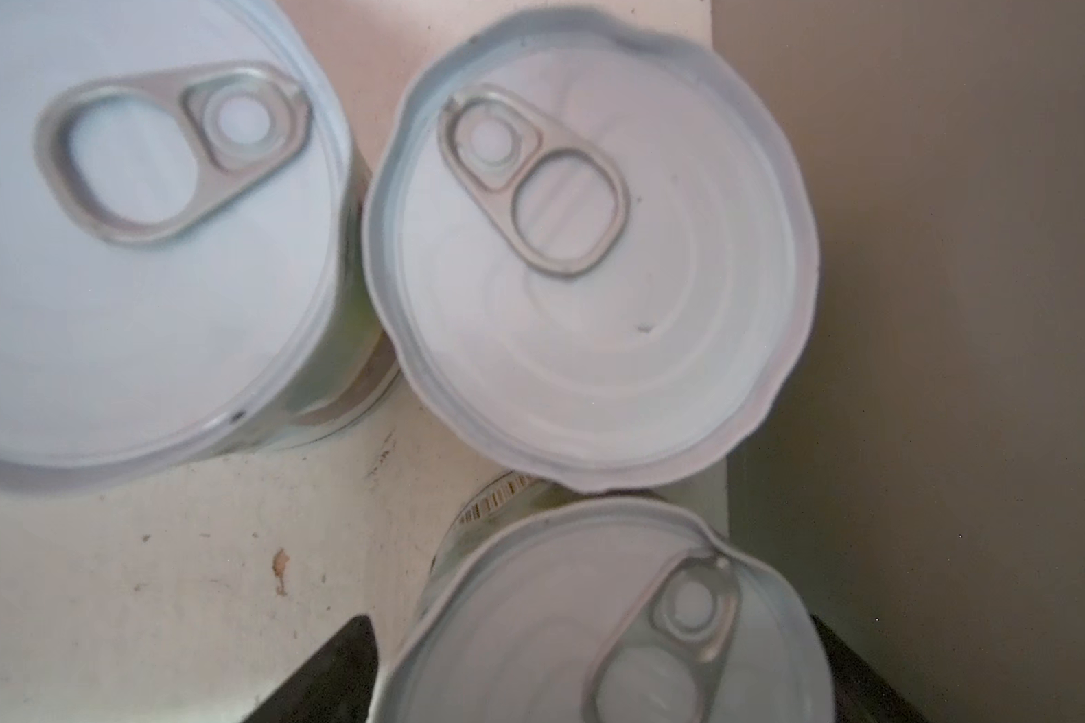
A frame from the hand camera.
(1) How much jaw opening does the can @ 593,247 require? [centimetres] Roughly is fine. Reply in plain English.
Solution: The physical width of the can @ 593,247 comes out to 7 centimetres.
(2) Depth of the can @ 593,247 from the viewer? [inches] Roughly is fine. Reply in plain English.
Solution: The camera is separated from the can @ 593,247 by 3 inches.
